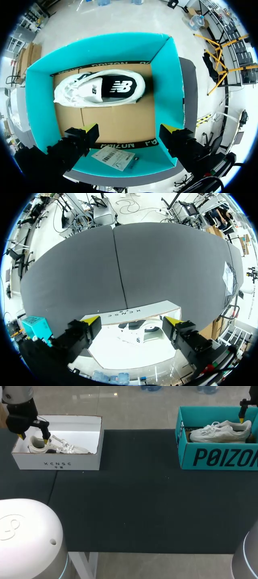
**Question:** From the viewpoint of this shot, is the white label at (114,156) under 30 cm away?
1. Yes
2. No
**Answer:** 1.

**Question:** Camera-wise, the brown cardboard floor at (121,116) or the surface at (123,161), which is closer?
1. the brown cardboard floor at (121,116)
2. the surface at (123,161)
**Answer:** 2.

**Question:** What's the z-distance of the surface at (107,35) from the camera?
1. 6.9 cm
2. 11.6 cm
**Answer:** 2.

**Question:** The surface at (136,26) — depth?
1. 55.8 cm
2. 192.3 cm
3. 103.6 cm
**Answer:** 3.

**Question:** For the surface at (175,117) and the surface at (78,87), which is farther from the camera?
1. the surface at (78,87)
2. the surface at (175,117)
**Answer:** 1.

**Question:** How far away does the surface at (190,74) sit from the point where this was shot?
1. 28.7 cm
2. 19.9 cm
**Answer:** 1.

